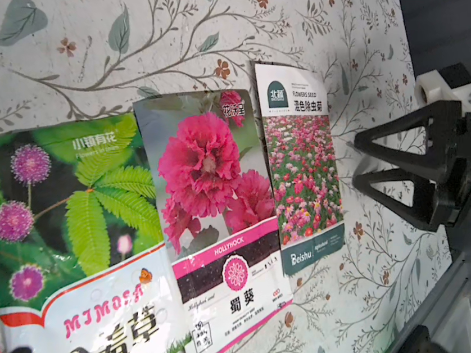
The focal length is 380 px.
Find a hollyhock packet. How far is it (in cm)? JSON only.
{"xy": [199, 129], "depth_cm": 28.1}
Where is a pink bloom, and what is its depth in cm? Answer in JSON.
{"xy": [199, 167], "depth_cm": 27.7}
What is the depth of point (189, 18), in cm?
29.0
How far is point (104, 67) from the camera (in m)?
0.24
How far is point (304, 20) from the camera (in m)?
0.40
